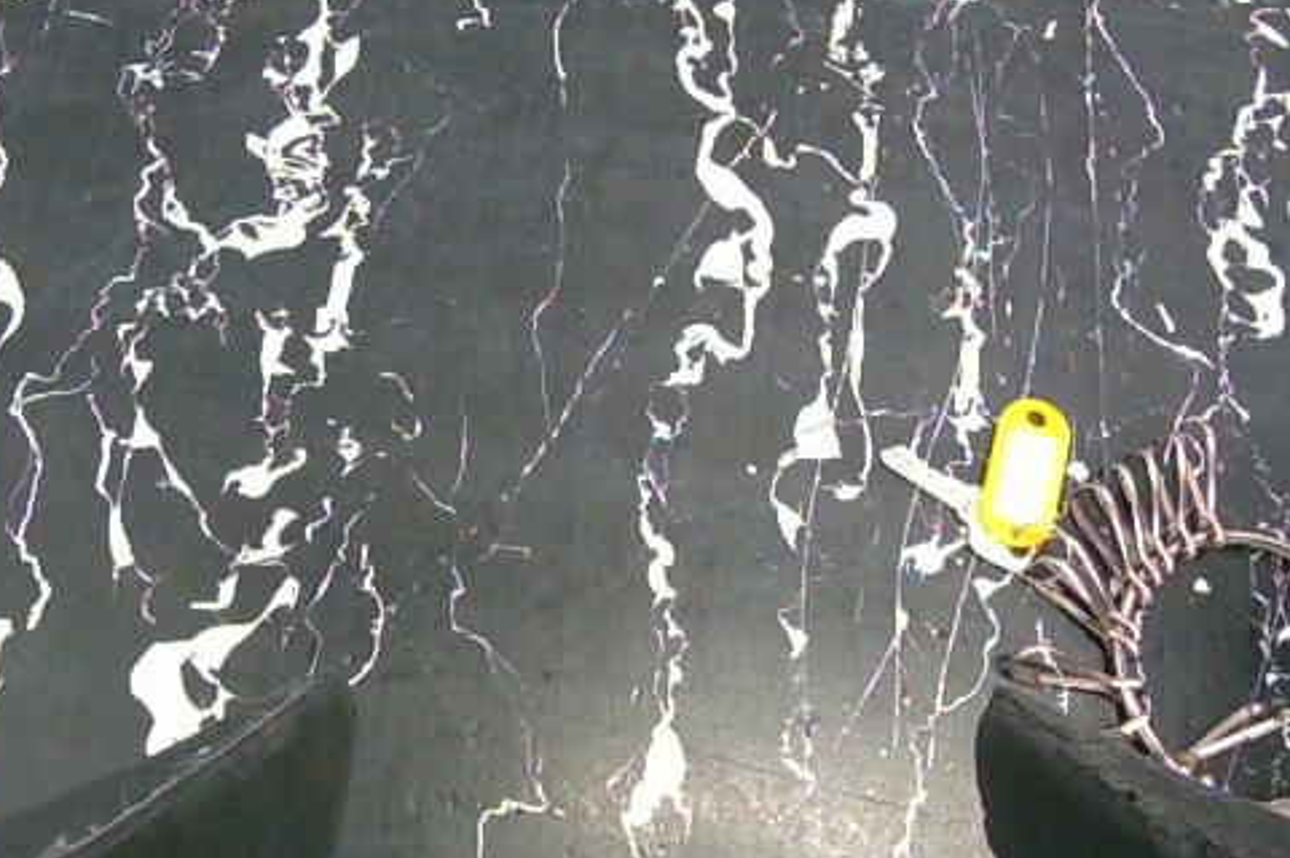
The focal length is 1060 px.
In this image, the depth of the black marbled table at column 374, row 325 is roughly 306mm.
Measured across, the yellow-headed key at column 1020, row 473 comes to 23mm.
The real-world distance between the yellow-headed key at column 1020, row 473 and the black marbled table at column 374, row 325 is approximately 193mm.
